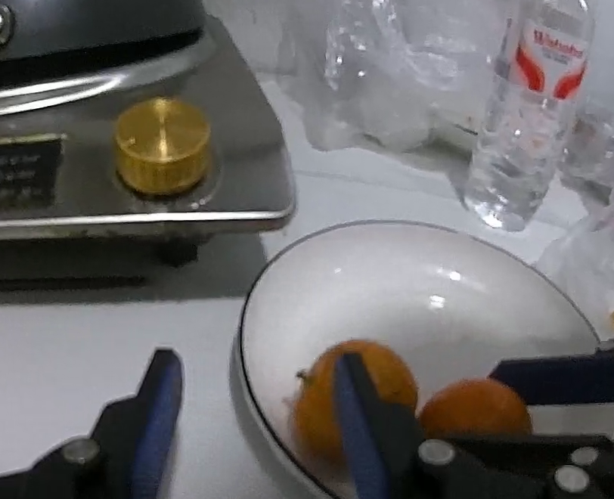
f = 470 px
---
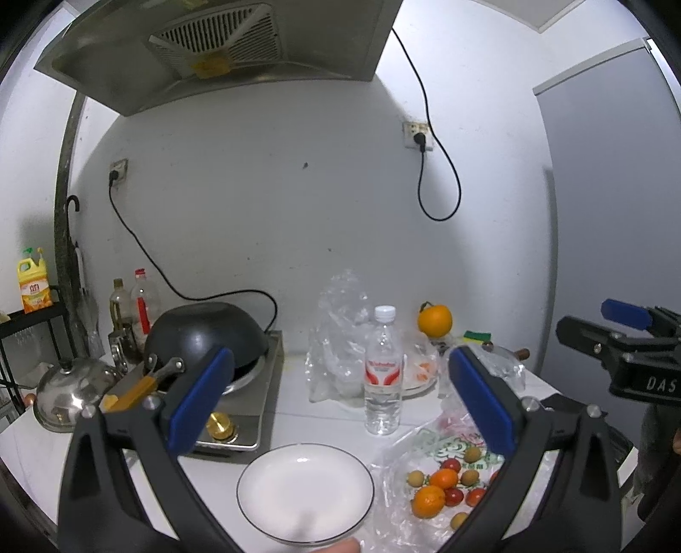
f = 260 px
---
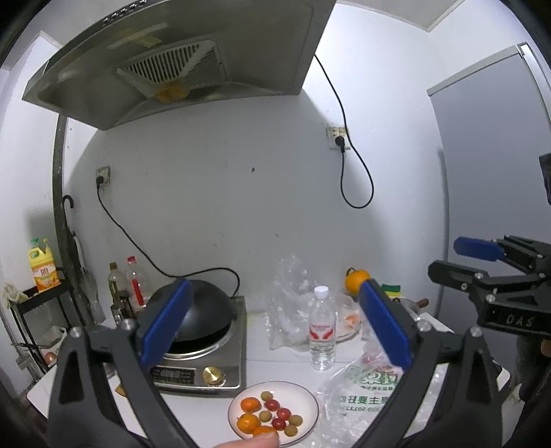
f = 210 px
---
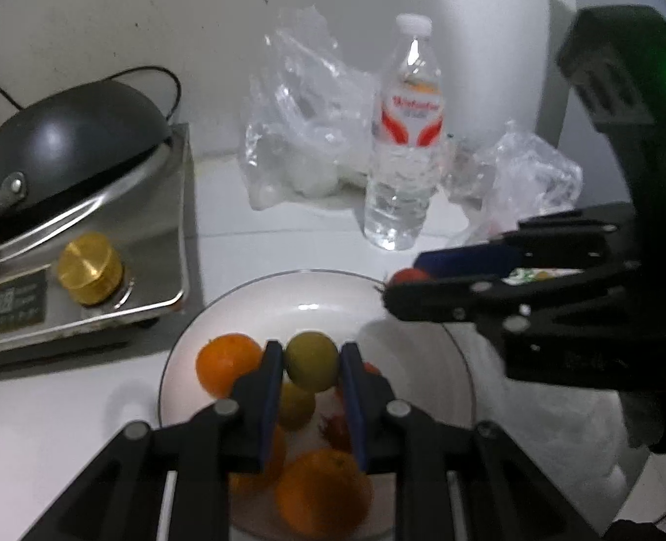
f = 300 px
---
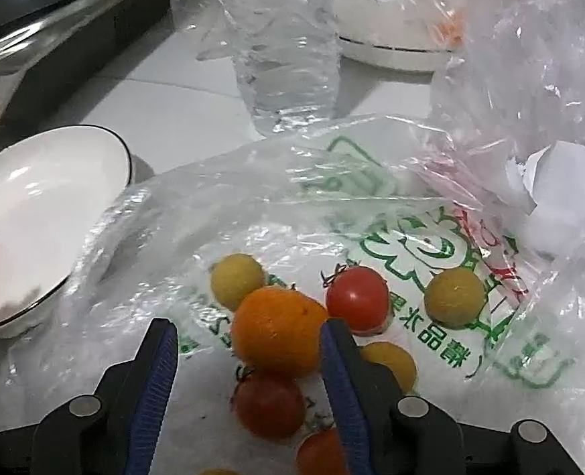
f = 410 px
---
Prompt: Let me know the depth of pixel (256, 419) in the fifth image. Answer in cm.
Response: 14.2

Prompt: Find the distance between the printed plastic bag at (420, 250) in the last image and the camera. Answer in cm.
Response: 20.7

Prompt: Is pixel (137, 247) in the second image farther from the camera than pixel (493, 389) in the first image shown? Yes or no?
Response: yes

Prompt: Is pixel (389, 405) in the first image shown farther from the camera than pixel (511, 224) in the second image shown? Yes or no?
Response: no

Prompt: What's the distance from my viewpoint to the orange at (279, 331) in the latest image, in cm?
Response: 14.5

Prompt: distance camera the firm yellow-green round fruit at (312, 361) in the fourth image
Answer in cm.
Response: 10.9

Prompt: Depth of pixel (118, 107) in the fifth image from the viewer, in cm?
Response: 33.8

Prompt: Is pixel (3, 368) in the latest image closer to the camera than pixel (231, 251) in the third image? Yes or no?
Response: yes

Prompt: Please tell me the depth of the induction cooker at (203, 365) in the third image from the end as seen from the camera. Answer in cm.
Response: 38.2

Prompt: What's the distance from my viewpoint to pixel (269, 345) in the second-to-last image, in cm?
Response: 11.5

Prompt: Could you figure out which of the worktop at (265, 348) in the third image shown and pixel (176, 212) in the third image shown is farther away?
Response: pixel (176, 212) in the third image shown

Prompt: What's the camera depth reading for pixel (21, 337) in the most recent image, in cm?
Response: 18.5

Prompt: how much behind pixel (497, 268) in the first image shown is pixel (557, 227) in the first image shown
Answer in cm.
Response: 11.7

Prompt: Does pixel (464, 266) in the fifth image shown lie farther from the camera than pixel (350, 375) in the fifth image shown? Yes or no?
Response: yes

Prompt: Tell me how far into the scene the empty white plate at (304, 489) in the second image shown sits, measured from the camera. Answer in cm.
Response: 26.5

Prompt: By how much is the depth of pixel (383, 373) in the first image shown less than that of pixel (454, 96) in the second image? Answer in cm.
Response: 51.2

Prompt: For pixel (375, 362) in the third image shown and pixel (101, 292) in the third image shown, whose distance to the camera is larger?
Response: pixel (101, 292) in the third image shown

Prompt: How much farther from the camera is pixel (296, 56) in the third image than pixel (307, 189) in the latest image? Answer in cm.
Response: 24.3

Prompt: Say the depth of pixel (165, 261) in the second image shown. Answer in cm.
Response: 67.2

